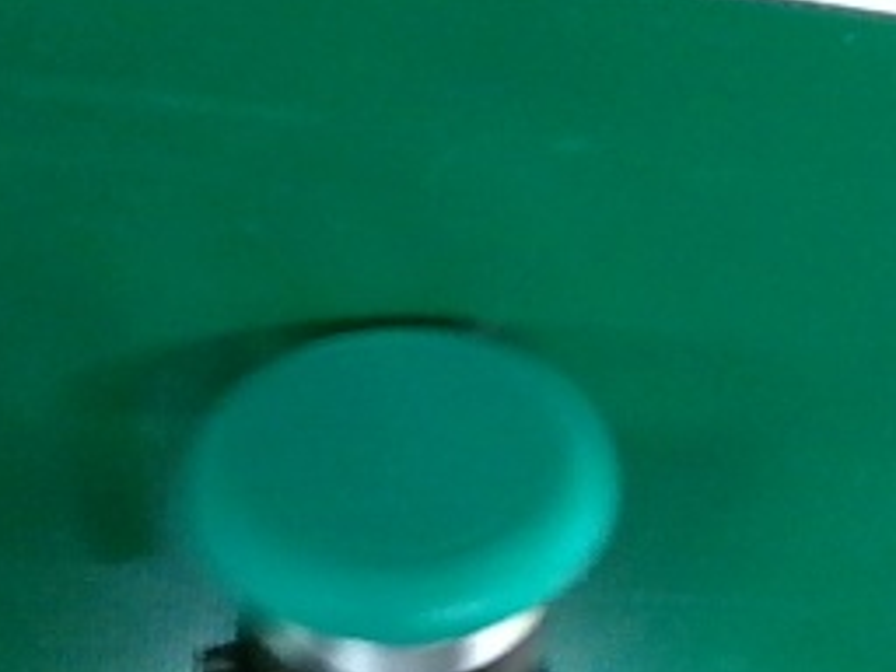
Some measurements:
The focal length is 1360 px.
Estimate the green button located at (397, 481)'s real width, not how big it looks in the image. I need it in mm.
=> Around 42 mm.
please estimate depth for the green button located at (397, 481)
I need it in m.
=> Around 0.129 m.
